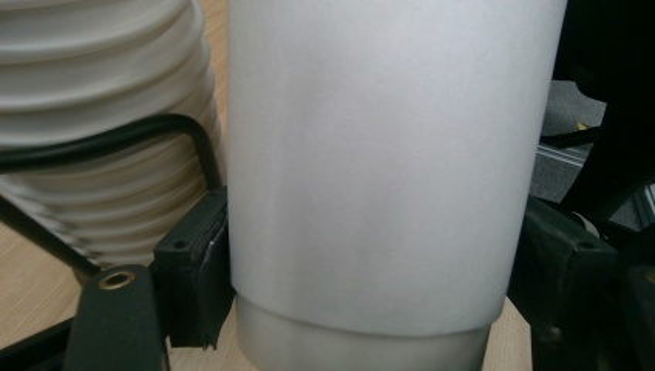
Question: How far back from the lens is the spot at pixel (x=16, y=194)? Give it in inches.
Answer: 4.4 inches.

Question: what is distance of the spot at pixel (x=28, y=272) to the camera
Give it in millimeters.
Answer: 194 millimeters, roughly.

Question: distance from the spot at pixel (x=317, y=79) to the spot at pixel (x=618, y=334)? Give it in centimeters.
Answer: They're about 6.6 centimeters apart.

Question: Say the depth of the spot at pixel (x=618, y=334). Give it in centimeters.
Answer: Close to 5.6 centimeters.

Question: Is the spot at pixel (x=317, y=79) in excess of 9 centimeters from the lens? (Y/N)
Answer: N

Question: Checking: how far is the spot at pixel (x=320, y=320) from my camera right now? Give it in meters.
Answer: Depth: 0.062 meters.

